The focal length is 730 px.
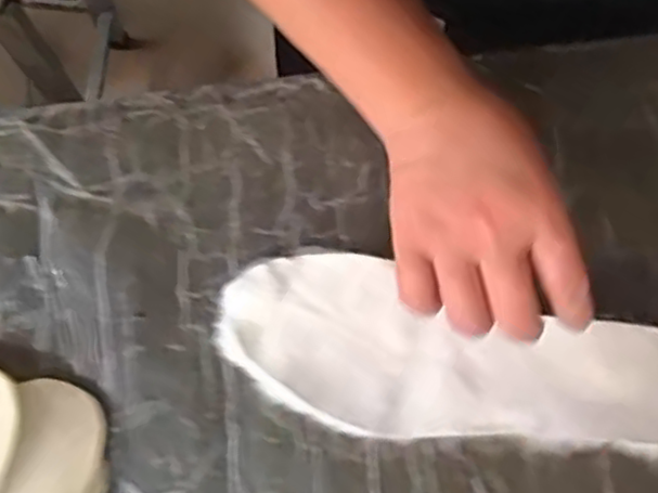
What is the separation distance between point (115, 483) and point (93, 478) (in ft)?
0.05

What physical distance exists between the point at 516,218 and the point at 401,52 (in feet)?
0.33

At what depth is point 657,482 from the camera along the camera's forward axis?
446 millimetres

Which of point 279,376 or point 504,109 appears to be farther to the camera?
point 279,376

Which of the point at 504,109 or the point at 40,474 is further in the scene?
the point at 40,474

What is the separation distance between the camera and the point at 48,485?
0.39 meters

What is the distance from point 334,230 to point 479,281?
11.2 cm

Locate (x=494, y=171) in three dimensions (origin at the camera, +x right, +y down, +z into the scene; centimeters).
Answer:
(7.7, -3.6, 34.3)

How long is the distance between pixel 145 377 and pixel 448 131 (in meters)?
0.22

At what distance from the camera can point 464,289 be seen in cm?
35.6

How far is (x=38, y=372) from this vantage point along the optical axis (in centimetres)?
40.7

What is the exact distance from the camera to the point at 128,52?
3.859ft

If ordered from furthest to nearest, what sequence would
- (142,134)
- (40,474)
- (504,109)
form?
(142,134)
(40,474)
(504,109)

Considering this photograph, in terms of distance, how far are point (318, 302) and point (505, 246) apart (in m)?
0.12

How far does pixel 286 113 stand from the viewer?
0.44m

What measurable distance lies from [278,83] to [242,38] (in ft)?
2.85

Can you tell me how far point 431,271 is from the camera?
360 millimetres

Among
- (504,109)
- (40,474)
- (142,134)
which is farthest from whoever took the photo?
(142,134)

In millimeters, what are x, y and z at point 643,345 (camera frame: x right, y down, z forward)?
(172, 52, 424)

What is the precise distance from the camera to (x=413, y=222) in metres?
0.36

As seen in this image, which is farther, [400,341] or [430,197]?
[400,341]

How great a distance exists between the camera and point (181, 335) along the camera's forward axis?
1.389ft

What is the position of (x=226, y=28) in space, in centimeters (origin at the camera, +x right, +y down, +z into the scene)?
(-18.3, -38.7, 124.8)
